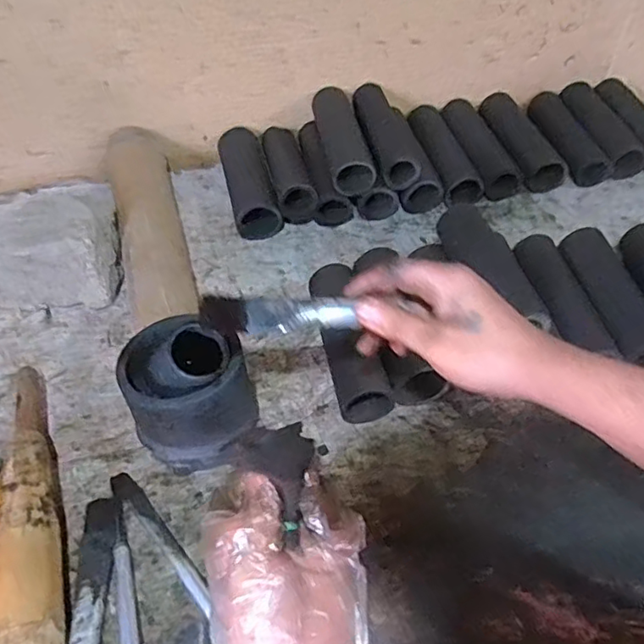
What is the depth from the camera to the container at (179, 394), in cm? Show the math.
Opposite edges: (163, 319), (214, 468)
True size parallel to the image plane ≈ 13.7 cm
Apparent size = √((214 − 163)² + (468 − 319)²) = 157 px
Focal length ≈ 570 px
Distance = focal length × true size / apparent size = 570 × 13.7 / 157 = 49.7 cm
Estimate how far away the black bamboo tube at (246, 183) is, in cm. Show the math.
Opposite edges: (232, 128), (265, 238)
True size parallel to the image plane ≈ 15.6 cm
Apparent size = √((265 − 232)² + (238 − 128)²) = 115 px
Distance = focal length × true size / apparent size = 570 × 15.6 / 115 = 77.3 cm
